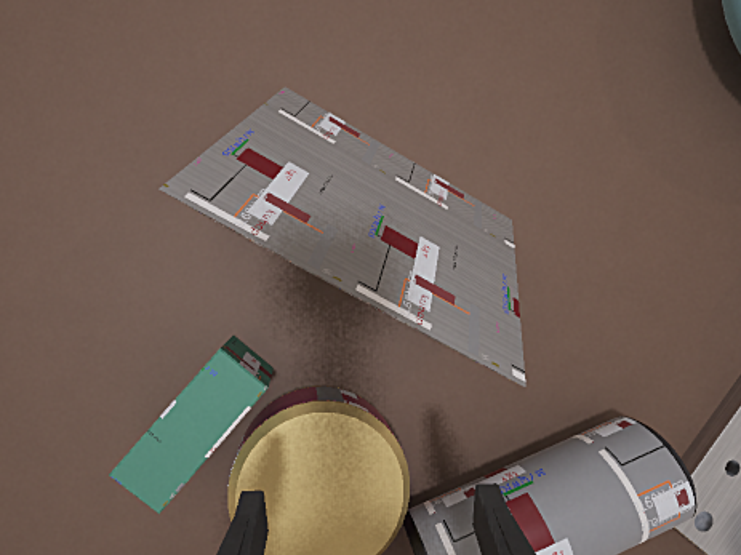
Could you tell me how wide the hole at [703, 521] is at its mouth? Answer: 0.012 m
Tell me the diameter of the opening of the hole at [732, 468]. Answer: 0.009 m
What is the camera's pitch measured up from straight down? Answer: 9 deg
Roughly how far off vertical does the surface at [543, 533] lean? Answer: 68 deg
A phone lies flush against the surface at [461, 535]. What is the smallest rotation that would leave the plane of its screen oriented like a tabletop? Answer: 50 deg
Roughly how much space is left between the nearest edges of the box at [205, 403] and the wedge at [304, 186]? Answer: 0.047 m
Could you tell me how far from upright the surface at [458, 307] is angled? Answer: 42 deg
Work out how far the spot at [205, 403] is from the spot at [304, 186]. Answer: 0.101 m
